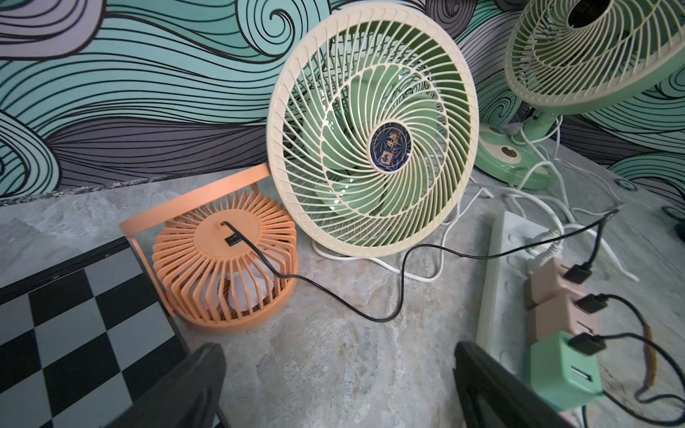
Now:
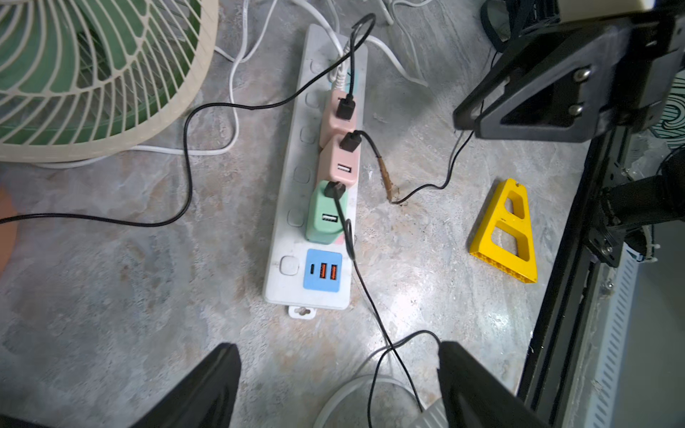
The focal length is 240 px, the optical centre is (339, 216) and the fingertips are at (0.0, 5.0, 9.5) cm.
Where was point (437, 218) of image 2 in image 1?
out of view
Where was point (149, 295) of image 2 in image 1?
[356, 380]
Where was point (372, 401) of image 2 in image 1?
out of view
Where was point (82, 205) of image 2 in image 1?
[329, 285]
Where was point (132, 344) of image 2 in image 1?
[333, 424]
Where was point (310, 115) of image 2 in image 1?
[513, 274]
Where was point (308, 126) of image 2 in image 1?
[513, 281]
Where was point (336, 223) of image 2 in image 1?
[591, 383]
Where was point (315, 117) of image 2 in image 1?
[519, 276]
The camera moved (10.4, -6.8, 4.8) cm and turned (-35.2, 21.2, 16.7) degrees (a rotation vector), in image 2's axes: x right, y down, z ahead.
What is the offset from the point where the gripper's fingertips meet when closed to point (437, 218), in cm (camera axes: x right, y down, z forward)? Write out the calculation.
In image 1: out of view, so can't triangulate
Estimated depth ≈ 30.4 cm
Right of the camera = (x - centre x) × depth / focal length = (437 - 339) × 30.4 / 240 = 12.4 cm
Down from the camera = (y - centre y) × depth / focal length = (218 - 216) × 30.4 / 240 = 0.3 cm
Offset = (right, down, depth) - fingertips = (12.4, 0.3, 30.4) - (0.0, 5.0, 9.5) = (12.4, -4.7, 20.9) cm
Would closing now pinch that exact spot? no
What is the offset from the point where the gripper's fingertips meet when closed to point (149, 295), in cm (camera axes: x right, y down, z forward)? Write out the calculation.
In image 1: (356, 380)
Lens distortion: small
With the camera's turn undone = (356, 380) rotated by (35.2, -21.2, -16.7) degrees = (288, 217)
Disparity in x = 288 - 149 = 139 px
Pixels from centre = 288 - 339 = -51 px
Depth = (focal length × move right - pixels from centre × move ahead) / disparity = (240 × 10.4 - (-51) × 4.8) / 139 = (2496 - (-244.8)) / 139 = 2740.8 / 139 = 19.7 cm
Right of the camera ≈ -15.6 cm
Down from the camera ≈ 6.1 cm
Offset = (right, down, depth) - fingertips = (-15.6, 6.1, 19.7) - (0.0, 5.0, 9.5) = (-15.6, 1.1, 10.2) cm
Would closing now pinch that exact spot? no
